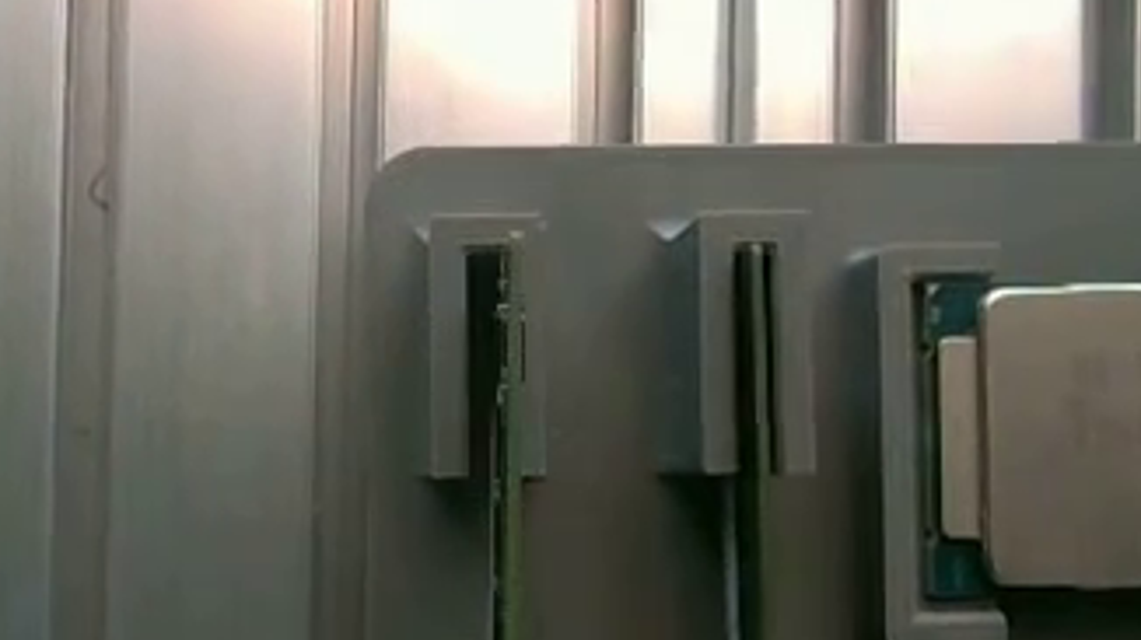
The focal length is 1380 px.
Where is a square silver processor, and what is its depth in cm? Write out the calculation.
Pixel: (1114, 477)
Endpoints: (1114, 288), (1114, 589)
Size in pixels = 589 − 288 = 301 px
True size ≈ 4.2 cm
Distance = focal length × true size / size in pixels = 1380 × 4.2 / 301 = 19.3 cm
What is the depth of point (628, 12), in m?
0.218
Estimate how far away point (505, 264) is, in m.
0.185
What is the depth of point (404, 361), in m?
0.207
